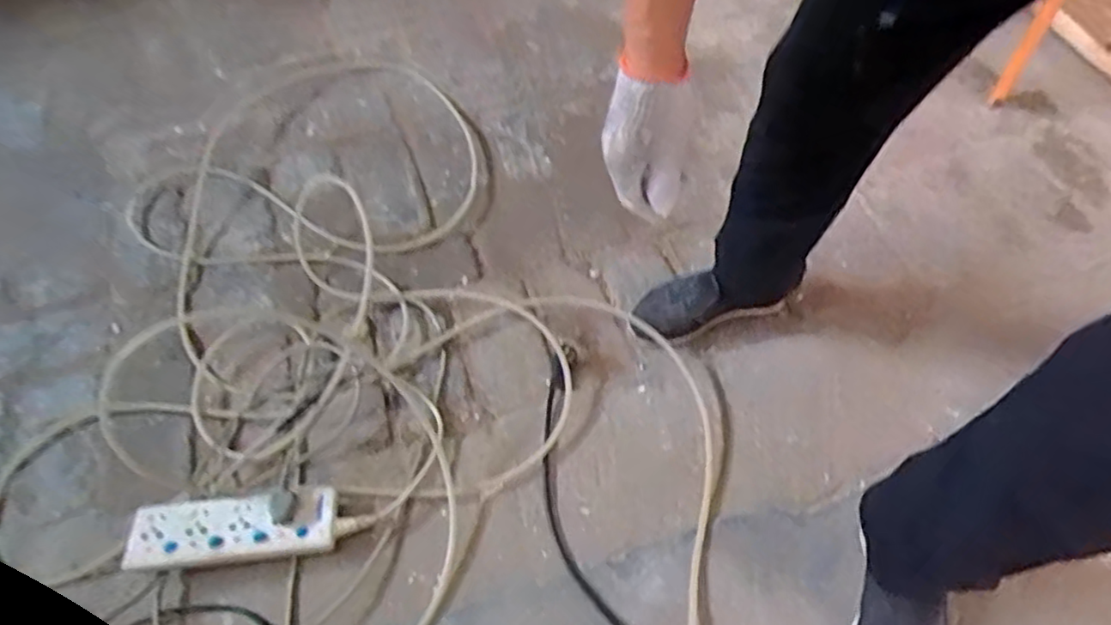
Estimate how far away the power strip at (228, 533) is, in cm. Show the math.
Opposite edges: (126, 542), (337, 517)
Actual size ≈ 26.3 cm
Size in the image = √((337 − 126)² + (542 − 517)²) = 212 px
Focal length ≈ 640 px
Depth = focal length × actual size ÷ size in the image = 640 × 26.3 ÷ 212 = 79.4 cm
